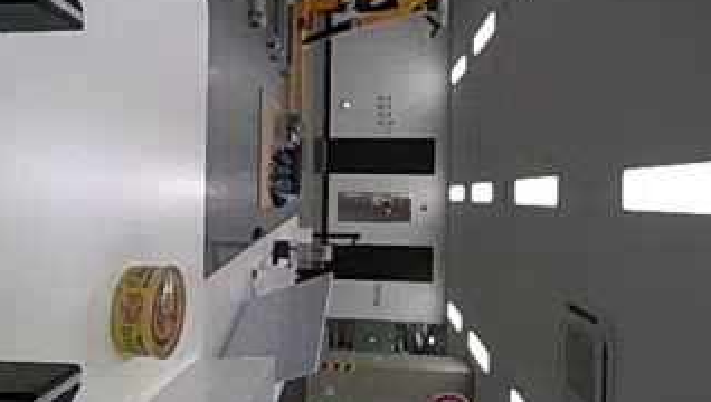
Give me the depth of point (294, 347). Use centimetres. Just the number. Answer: 93.4
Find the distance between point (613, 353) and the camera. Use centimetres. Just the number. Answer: 354.9
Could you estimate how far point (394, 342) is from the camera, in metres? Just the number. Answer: 10.832
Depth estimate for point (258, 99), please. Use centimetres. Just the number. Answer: 436.2
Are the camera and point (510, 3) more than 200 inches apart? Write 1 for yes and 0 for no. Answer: 1
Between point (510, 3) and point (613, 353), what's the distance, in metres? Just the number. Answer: 4.802
